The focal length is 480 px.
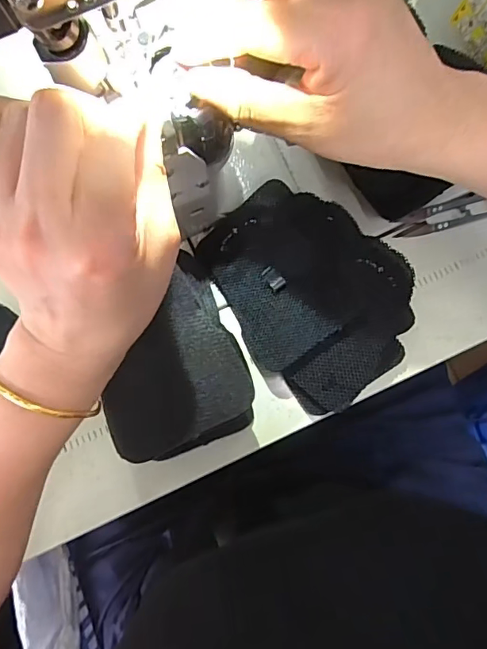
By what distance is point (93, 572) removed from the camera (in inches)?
19.01

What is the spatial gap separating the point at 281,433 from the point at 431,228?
20.9cm

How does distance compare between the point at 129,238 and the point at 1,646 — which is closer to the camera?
the point at 129,238

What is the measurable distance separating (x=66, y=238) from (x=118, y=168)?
0.106ft

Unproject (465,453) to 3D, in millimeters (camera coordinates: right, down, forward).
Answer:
(227, 132, 490)

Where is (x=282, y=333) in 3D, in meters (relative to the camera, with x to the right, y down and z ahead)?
(0.029, 0.007, 0.359)

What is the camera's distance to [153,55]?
224 millimetres

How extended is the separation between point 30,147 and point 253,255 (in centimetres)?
21.6

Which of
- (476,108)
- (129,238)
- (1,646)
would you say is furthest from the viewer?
(1,646)

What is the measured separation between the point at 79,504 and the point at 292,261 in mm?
244

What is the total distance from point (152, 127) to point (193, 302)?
0.12 metres

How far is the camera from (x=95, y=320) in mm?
199

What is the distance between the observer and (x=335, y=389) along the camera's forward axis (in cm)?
35.3

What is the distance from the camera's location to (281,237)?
362 mm

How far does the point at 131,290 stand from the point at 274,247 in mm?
190

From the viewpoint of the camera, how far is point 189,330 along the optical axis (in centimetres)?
30.0

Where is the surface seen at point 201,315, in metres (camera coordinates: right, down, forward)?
(-0.027, -0.006, 0.303)

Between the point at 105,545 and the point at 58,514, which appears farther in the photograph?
the point at 105,545

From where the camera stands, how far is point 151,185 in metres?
0.21

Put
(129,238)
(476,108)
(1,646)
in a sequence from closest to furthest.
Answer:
(129,238) → (476,108) → (1,646)

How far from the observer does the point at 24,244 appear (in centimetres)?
16.9

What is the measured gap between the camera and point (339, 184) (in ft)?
1.31

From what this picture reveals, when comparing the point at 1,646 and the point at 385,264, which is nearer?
the point at 385,264
